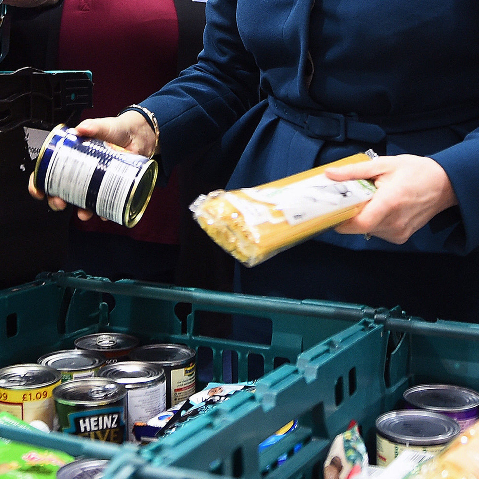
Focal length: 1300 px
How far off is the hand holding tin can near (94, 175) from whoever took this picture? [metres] About 1.221 m
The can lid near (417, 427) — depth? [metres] About 1.149 m
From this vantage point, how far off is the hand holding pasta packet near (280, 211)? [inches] About 44.5 in
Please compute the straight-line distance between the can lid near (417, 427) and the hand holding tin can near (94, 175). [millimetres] About 375 mm
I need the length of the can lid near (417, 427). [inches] About 2.9 in
